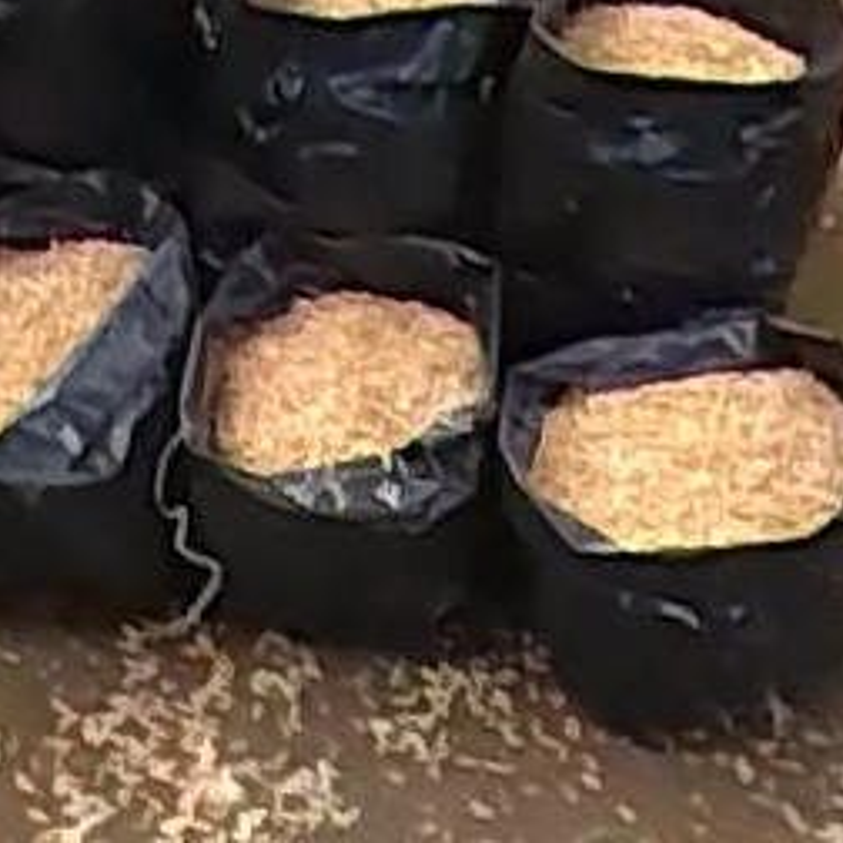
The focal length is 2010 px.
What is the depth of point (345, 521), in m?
0.845
